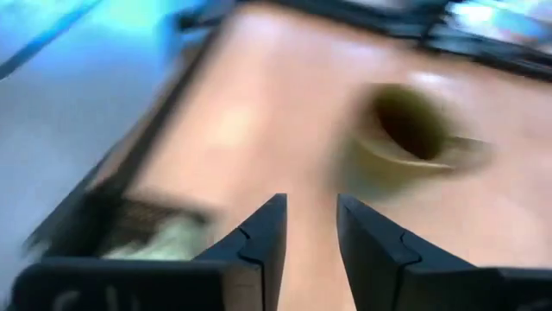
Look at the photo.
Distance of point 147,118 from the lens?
12.5 in
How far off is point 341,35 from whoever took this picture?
19.9 in
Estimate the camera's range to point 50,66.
55.0 in
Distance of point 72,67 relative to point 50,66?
4.1 in
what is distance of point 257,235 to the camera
2.8 in
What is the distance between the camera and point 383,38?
20.7 in
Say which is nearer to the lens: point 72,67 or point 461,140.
Point 461,140
